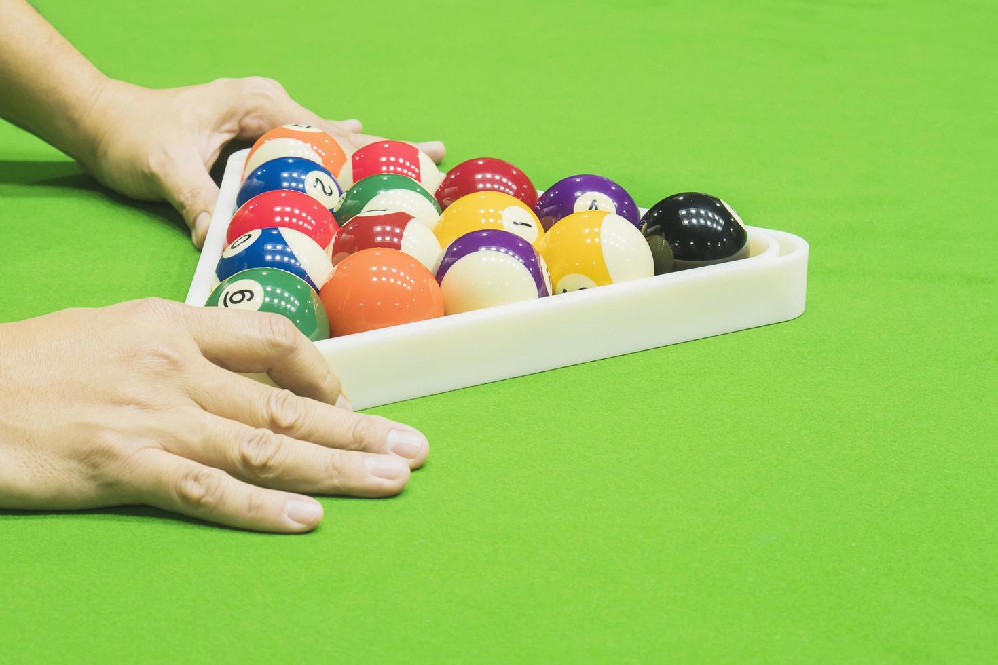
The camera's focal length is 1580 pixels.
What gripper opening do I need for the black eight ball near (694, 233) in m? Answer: Just about 0.056m.
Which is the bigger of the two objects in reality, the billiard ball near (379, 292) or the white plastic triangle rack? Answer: I think the white plastic triangle rack.
